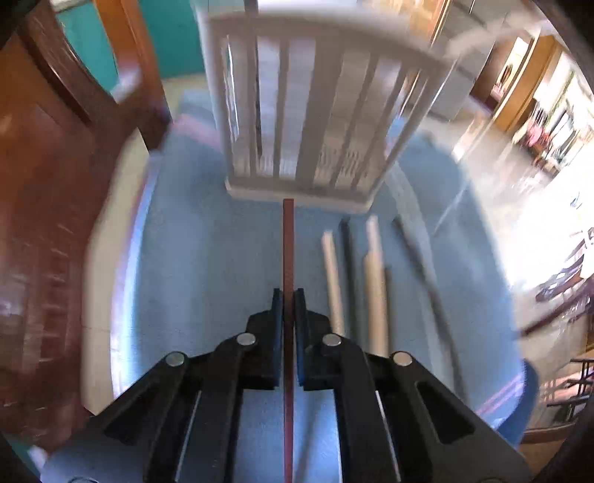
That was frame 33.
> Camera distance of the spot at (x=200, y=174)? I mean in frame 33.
Estimated at 7.7 in.
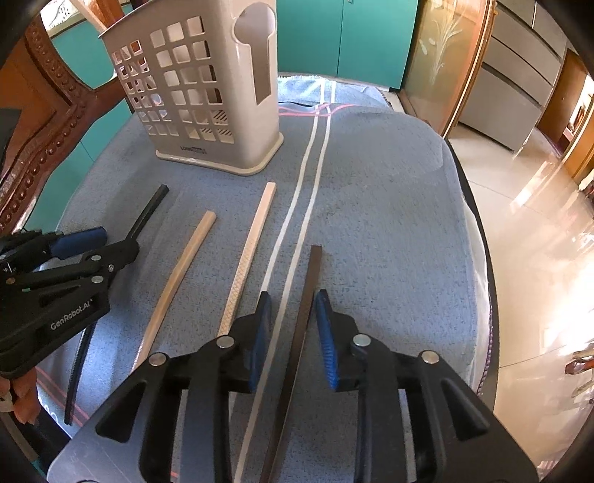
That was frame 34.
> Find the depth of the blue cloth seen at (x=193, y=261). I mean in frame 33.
6.5 in.
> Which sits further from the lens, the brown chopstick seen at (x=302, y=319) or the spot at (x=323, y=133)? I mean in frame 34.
It's the spot at (x=323, y=133).
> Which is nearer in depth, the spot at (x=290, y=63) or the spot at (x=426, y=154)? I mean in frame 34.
The spot at (x=426, y=154) is closer to the camera.
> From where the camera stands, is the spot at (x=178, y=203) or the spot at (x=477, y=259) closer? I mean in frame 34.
Pretty sure it's the spot at (x=477, y=259).
